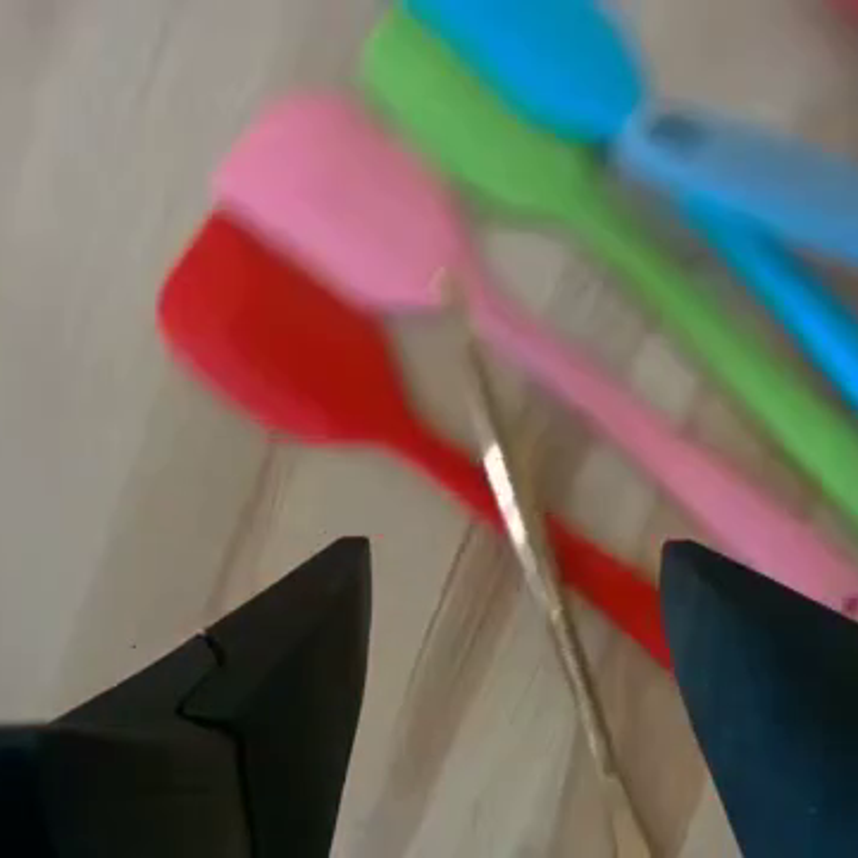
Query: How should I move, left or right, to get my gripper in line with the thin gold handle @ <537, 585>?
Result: Hmm, right.
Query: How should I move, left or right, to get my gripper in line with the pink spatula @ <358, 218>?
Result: Hmm, left.
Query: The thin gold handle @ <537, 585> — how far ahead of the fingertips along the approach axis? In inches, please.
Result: About 3.2 inches.
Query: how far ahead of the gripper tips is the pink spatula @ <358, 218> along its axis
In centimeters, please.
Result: 9.9 centimeters forward.
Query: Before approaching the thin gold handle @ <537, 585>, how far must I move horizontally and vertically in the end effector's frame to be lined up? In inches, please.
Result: Shift 0.5 inches right and 2.0 inches down.
